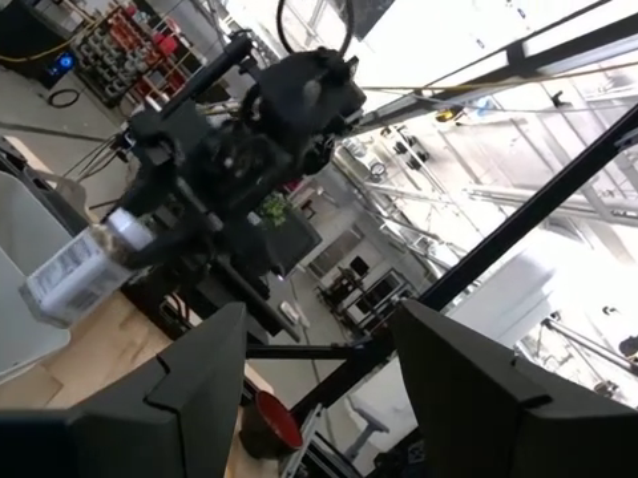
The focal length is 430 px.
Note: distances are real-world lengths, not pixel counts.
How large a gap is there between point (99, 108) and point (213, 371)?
5184 millimetres

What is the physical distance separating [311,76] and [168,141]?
0.461ft

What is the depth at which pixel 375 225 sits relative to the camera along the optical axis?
5018mm

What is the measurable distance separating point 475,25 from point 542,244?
7.009ft

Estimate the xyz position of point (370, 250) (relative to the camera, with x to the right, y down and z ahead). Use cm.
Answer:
(57.1, 12.9, 500.2)

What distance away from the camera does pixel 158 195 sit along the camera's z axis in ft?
1.237

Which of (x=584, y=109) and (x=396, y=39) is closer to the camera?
(x=584, y=109)

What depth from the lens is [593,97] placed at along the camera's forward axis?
3.045 meters

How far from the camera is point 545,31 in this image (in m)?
1.867

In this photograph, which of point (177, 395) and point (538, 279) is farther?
point (538, 279)

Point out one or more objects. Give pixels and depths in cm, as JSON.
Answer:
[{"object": "jar", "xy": [72, 274], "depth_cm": 33.7}]

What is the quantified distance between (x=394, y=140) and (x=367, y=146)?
12.01 inches

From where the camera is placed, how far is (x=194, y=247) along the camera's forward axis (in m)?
0.368

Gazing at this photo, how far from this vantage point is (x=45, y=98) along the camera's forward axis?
152.32 inches

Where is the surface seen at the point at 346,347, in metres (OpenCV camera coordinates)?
(0.048, 0.200, 0.799)

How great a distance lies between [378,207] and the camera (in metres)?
5.016

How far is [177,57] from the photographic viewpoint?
4.269m

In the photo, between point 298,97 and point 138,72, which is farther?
point 138,72
